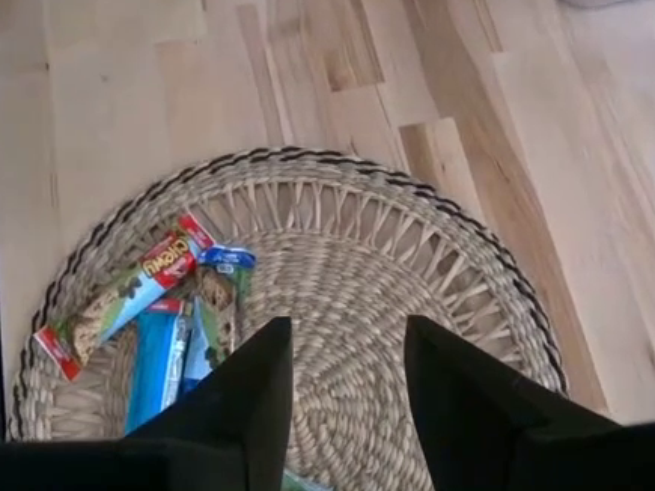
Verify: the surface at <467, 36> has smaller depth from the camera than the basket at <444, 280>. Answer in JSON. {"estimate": false}
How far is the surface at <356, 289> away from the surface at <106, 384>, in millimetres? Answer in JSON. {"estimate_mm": 185}
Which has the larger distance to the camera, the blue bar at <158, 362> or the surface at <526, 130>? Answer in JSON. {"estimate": "surface at <526, 130>"}
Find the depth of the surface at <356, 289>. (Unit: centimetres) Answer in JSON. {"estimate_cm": 34.6}
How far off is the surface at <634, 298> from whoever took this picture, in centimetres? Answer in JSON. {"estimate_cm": 35.6}
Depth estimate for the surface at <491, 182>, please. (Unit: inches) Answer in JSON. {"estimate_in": 14.7}
